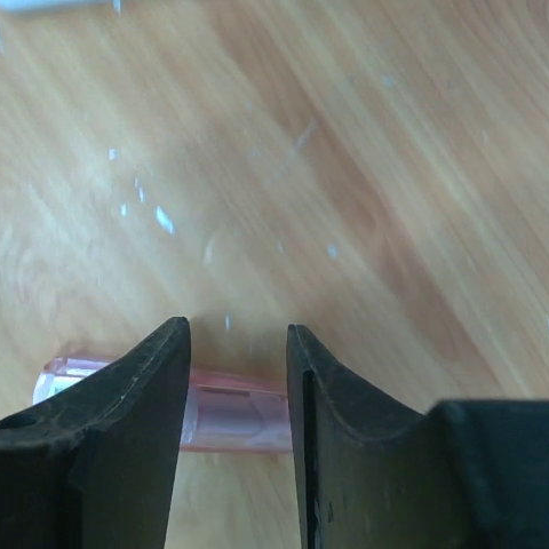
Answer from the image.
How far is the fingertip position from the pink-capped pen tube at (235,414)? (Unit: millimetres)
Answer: Right now, the pink-capped pen tube at (235,414) is 27 millimetres from the gripper tips.
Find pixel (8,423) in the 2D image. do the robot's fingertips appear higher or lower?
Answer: The robot's fingertips are higher in the 2D image.
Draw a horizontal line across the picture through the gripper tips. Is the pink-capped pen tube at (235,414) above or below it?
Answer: The pink-capped pen tube at (235,414) appears below the gripper tips in the picture.
